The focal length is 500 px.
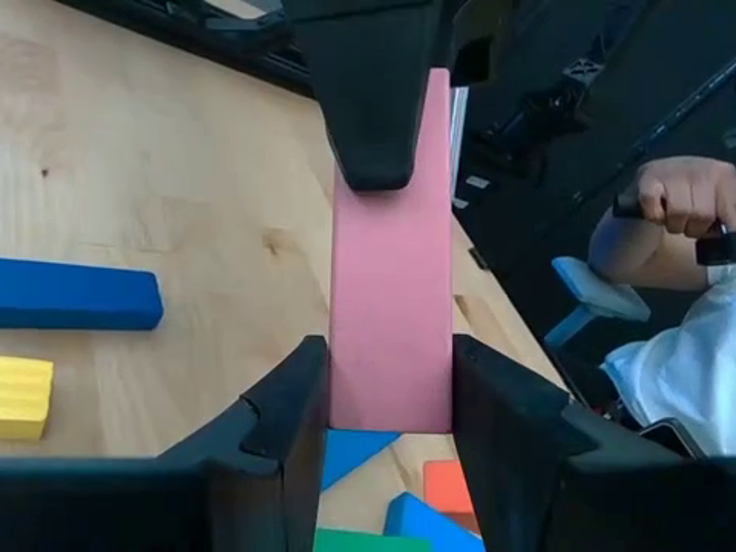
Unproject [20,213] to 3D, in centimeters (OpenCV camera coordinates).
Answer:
(-16.0, -2.9, 21.8)

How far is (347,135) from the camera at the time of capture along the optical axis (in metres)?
0.099

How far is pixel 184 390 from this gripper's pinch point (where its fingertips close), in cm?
13.6

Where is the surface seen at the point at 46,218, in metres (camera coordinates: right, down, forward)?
(-0.152, -0.027, 0.225)

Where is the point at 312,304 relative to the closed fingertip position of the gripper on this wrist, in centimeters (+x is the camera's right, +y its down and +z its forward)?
(-3.8, -0.3, 19.2)

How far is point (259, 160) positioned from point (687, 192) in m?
0.385

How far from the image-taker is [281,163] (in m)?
0.389

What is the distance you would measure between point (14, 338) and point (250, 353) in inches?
4.04

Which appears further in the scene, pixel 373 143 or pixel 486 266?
pixel 486 266

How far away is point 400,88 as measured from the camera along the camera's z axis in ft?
0.315

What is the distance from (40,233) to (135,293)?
5.6cm

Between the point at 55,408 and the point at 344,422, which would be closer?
the point at 344,422

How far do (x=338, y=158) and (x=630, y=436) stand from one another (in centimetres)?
7.0

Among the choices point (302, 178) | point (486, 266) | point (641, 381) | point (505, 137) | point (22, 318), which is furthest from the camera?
point (641, 381)

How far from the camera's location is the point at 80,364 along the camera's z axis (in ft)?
0.628

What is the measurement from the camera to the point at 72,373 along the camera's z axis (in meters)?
0.187

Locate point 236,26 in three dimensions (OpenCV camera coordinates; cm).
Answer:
(-12.0, -22.7, 44.7)

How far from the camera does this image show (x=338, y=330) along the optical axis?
0.319ft

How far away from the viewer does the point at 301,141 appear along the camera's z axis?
43.3 cm

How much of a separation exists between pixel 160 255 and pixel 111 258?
0.085 ft

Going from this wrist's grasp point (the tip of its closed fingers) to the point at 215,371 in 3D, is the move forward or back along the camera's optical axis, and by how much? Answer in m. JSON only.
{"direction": "forward", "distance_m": 0.119}

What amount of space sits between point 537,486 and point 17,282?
0.645ft

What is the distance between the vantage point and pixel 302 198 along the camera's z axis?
14.71 inches

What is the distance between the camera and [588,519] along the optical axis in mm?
55

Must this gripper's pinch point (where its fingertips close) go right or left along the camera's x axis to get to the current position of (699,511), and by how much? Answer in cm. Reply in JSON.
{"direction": "right", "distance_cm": 2.2}

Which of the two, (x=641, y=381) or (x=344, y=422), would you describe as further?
(x=641, y=381)

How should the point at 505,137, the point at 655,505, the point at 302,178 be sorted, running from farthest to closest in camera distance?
the point at 505,137 > the point at 302,178 > the point at 655,505
